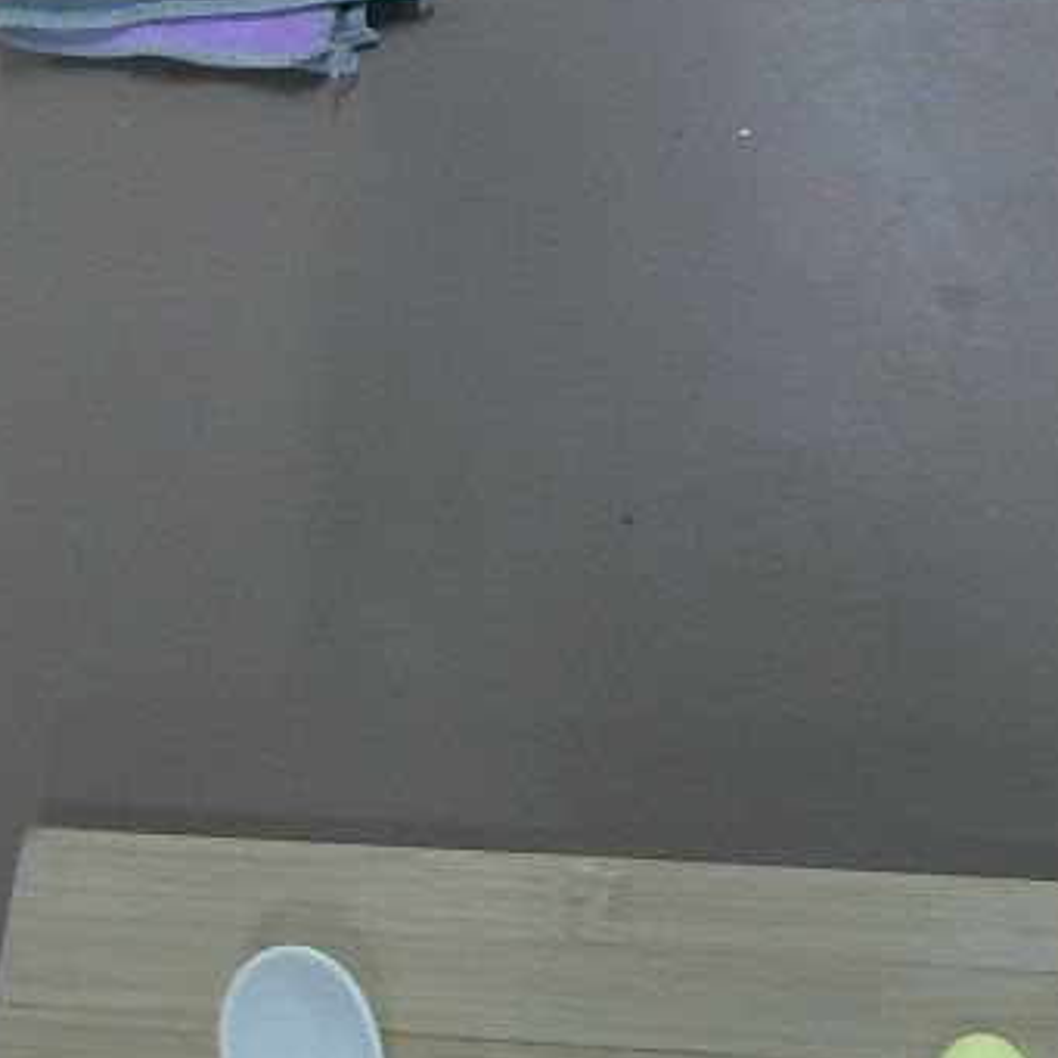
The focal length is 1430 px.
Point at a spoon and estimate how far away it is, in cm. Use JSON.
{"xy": [296, 1028], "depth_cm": 32.3}
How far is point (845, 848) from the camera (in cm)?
35.9
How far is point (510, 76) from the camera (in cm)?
43.8
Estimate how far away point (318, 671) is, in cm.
38.2
